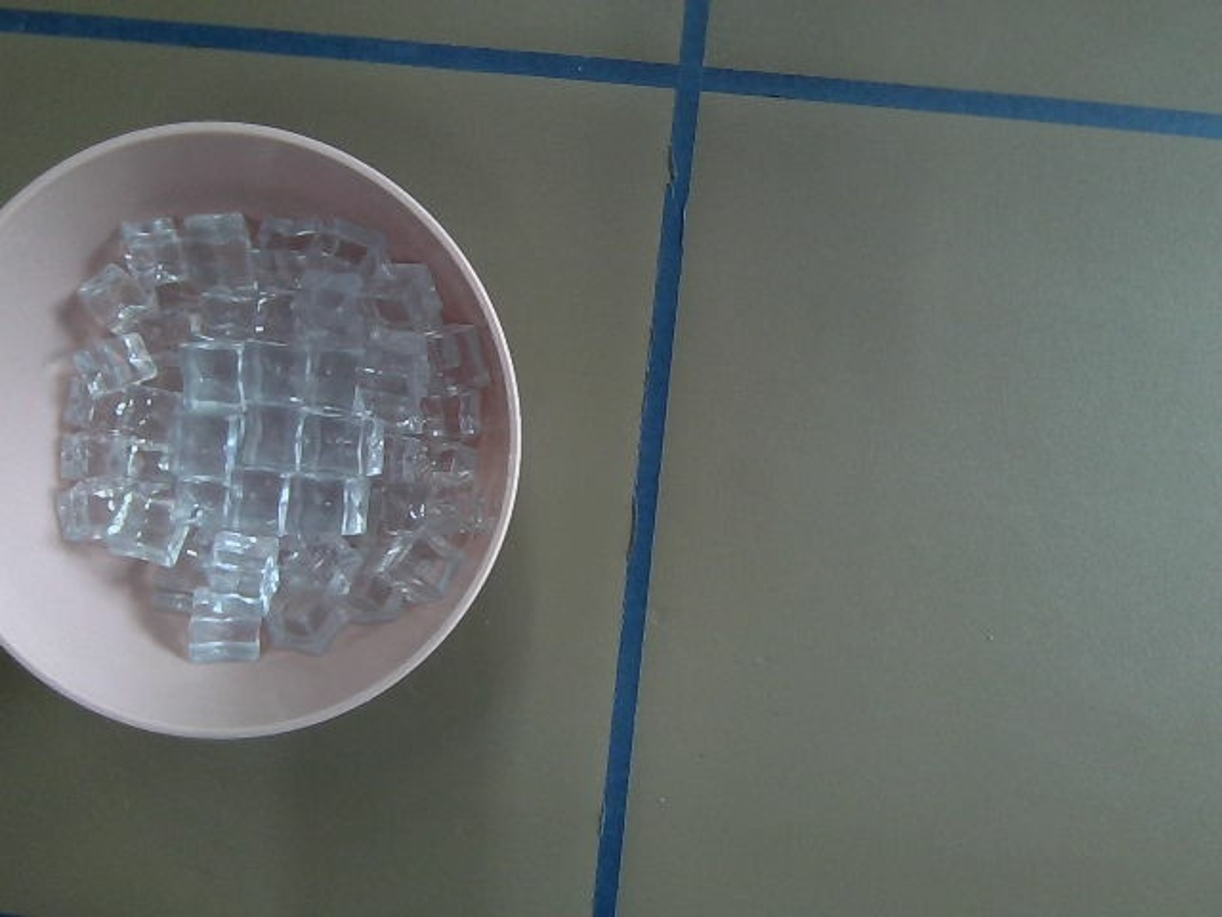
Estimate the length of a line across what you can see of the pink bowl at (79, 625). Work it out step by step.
Real size ~ 20.0 cm
Edge pixels: (260, 127), (260, 734)
Apparent size = 734 - 127 = 607 px
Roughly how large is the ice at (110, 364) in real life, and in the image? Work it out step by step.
Real size ~ 2.7 cm
Edge pixels: (81, 376), (146, 350)
Apparent size = sqrt((146 - 81)**2 + (376 - 350)**2) = 70 px
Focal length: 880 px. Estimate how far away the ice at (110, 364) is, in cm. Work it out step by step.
Depth = focal length * real size / apparent size = 880 * 2.7 / 70 = 33.9 cm
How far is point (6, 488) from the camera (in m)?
0.322
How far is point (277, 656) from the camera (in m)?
0.339
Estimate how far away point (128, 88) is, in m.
0.383
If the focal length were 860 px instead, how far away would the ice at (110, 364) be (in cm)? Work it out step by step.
Depth = focal length * real size / apparent size = 860 * 2.7 / 70 = 33.2 cm
